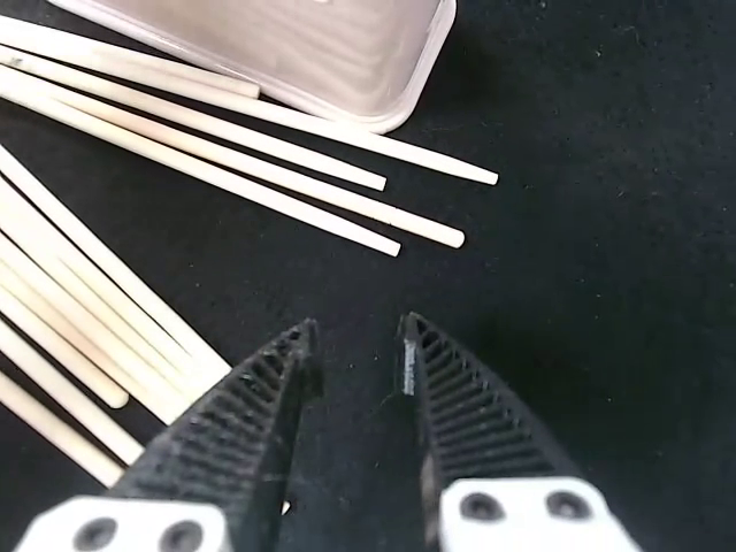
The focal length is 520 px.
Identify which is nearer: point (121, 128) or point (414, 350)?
point (414, 350)

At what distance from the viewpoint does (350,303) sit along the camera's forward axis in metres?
0.169

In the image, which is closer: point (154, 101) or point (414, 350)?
point (414, 350)

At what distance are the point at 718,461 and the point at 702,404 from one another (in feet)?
0.061

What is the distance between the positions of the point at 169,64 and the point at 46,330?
9.4cm

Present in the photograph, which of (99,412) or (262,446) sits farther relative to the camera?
(99,412)

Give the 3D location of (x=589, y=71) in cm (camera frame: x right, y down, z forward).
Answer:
(8.3, -7.2, 19.2)

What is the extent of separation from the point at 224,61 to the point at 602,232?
0.141 meters

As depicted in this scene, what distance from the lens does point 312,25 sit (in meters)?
0.144

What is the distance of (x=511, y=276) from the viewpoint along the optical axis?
175 millimetres

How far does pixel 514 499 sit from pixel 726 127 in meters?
0.181

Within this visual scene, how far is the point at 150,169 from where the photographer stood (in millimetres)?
174

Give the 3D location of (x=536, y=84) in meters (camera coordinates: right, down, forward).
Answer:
(0.063, -0.067, 0.189)

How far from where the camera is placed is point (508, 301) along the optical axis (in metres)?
0.173

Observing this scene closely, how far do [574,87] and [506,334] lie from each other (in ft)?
0.308

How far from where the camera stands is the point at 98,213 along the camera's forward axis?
170 mm

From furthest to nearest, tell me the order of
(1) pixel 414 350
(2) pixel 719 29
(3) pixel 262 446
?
(2) pixel 719 29 > (1) pixel 414 350 > (3) pixel 262 446

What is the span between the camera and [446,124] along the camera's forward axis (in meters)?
0.184

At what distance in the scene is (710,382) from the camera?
6.78 inches

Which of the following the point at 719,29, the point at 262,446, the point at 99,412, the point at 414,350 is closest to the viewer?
the point at 262,446

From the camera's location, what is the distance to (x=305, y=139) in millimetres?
178

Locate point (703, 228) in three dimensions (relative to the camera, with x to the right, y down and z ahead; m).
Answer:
(0.119, -0.014, 0.182)

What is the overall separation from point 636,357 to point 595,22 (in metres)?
0.124
